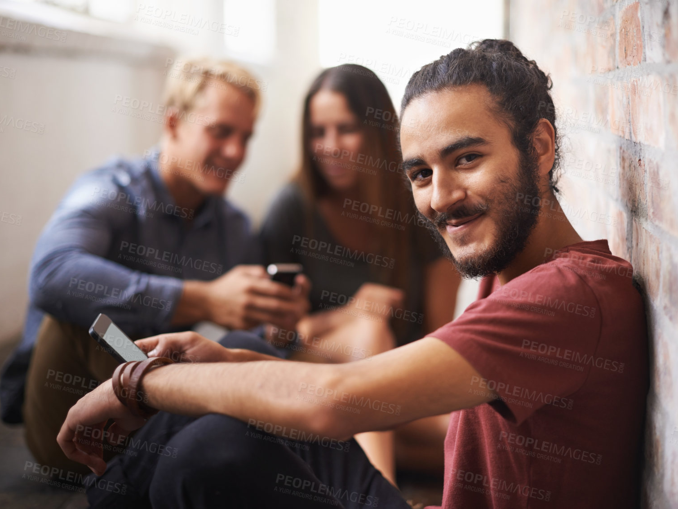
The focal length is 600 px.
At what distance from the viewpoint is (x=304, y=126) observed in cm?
218

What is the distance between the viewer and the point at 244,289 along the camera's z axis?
5.84ft

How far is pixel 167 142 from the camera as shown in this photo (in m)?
2.29

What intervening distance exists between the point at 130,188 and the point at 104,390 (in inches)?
48.9

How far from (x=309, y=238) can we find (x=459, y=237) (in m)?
1.36

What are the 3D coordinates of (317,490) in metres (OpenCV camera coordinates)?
(-0.03, 0.35, 0.89)

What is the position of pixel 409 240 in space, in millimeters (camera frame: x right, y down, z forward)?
(250, -49, 2108)

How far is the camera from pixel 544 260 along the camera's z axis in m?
0.89

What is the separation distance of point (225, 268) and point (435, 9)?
1922 mm

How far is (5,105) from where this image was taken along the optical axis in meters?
2.69

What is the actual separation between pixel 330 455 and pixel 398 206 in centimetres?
115

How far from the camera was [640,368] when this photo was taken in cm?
78

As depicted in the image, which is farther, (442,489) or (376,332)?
(376,332)

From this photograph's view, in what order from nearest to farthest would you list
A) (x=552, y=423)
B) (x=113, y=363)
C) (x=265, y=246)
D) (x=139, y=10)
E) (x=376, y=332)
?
(x=552, y=423) → (x=113, y=363) → (x=376, y=332) → (x=265, y=246) → (x=139, y=10)

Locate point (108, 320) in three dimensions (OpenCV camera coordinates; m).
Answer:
(-0.37, 0.11, 0.97)

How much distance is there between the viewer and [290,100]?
424 cm

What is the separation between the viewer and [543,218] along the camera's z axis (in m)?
0.88

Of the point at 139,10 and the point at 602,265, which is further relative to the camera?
the point at 139,10

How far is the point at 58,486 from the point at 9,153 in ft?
5.73

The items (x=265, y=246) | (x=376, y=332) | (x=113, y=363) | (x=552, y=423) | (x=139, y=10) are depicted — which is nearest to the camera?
(x=552, y=423)

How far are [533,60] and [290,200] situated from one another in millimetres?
1364

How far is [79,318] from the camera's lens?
5.32ft
